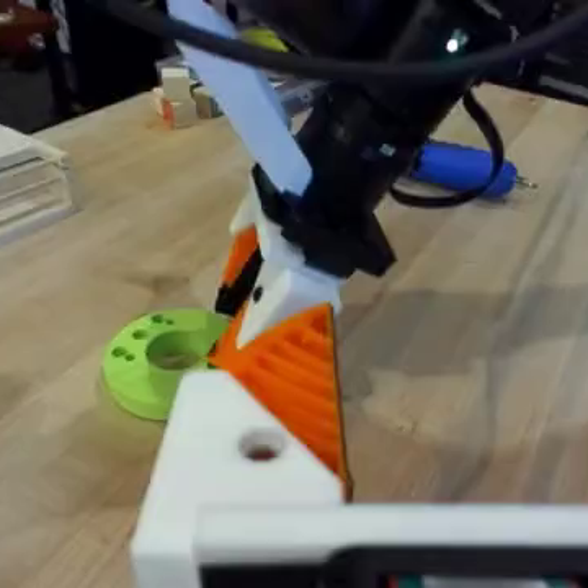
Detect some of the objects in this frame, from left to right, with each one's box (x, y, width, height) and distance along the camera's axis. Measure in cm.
1. small wooden block: [162, 67, 31, 36], 67.3 cm
2. small wooden block: [172, 101, 27, 28], 69.3 cm
3. small wooden block: [194, 87, 28, 32], 71.9 cm
4. blue cylinder: [410, 142, 108, 57], 60.5 cm

